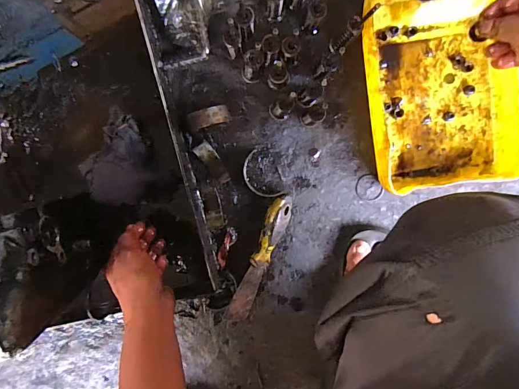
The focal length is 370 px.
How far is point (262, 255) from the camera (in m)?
0.521
